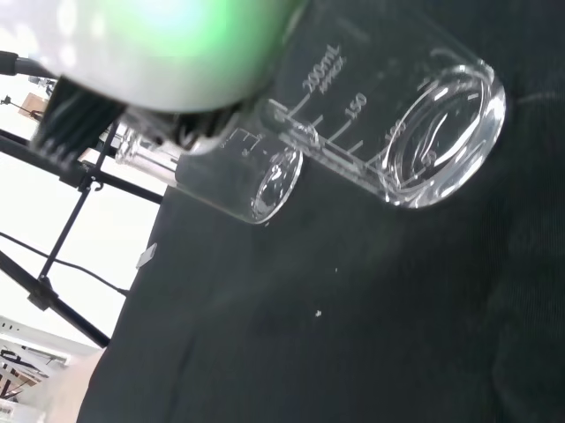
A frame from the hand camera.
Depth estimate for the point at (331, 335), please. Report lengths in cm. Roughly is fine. 22 centimetres
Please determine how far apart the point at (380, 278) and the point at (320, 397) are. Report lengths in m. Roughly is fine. 0.05 metres
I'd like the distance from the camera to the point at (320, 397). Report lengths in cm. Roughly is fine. 21 centimetres
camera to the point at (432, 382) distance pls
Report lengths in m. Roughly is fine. 0.17 metres
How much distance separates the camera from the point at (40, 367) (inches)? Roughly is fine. 99 inches
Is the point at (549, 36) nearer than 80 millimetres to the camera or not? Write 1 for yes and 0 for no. 0
